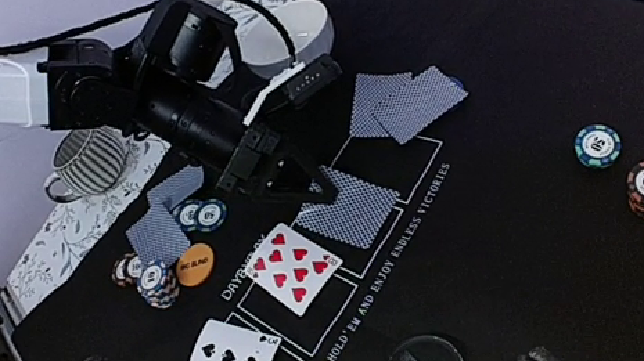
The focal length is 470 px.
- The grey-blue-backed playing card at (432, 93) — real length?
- It's about 8 cm long.
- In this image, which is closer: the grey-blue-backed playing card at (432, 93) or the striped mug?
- The grey-blue-backed playing card, by the look of it.
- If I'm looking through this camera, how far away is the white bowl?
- Roughly 56 cm.
